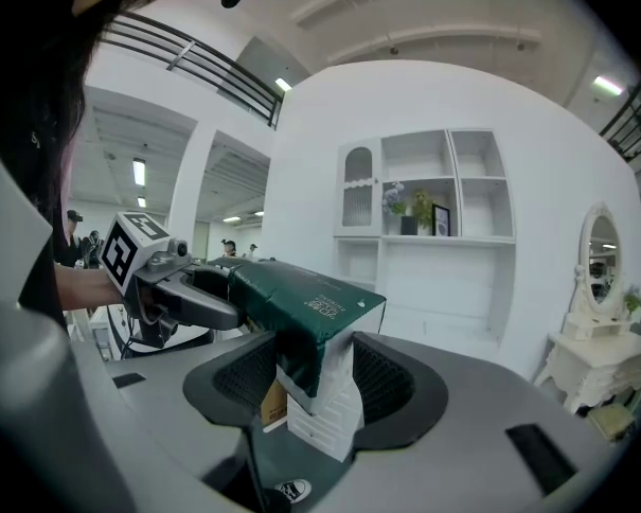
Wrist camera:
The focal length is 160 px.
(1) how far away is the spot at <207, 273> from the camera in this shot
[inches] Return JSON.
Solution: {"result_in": 7.9}
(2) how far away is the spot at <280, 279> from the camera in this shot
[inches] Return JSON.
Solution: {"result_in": 5.2}
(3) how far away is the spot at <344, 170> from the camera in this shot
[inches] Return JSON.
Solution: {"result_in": 37.8}
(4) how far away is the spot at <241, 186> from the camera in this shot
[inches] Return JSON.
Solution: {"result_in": 119.6}
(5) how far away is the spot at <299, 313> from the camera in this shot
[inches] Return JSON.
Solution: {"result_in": 4.1}
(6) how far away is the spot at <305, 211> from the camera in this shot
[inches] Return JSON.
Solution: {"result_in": 57.5}
